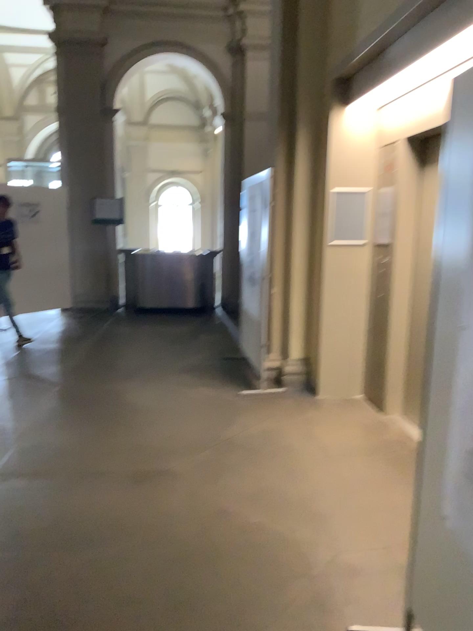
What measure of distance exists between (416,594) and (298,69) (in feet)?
13.7

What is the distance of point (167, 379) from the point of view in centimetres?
495

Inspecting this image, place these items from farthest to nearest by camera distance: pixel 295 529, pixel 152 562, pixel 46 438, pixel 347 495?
pixel 46 438 → pixel 347 495 → pixel 295 529 → pixel 152 562

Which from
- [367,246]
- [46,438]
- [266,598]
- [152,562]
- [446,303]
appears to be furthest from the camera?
[367,246]

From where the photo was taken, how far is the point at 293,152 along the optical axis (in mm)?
4703

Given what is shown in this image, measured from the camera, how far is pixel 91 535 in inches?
98.6

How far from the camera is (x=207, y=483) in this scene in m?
3.01

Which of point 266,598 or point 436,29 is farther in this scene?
point 436,29

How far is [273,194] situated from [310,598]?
3547mm

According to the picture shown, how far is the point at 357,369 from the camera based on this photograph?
15.1 feet

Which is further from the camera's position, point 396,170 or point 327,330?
point 327,330

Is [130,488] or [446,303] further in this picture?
[130,488]

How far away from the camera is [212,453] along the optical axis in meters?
3.40

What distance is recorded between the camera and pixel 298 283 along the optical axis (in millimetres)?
4914

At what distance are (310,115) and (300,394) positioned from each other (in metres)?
2.45

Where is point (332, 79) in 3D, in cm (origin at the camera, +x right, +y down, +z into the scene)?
(77, -190, 425)

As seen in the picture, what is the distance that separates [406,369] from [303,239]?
156 centimetres

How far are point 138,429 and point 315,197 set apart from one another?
2498 millimetres

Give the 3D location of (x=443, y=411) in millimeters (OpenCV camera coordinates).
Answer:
(633, 301, 1613)

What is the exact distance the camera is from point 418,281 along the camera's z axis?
3836mm

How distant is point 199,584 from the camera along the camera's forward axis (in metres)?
2.18

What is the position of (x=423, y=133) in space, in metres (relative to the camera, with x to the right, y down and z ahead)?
(1.27, -1.23, 3.58)

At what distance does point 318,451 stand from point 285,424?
1.67 feet
